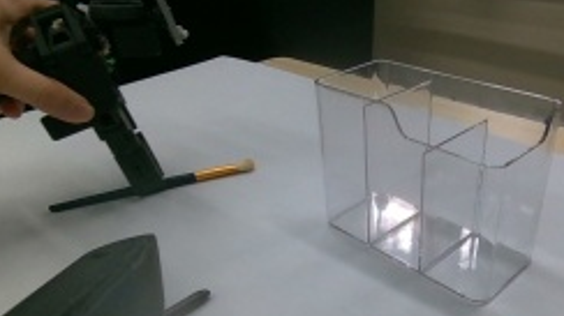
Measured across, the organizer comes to 13cm.
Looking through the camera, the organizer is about 26cm away.
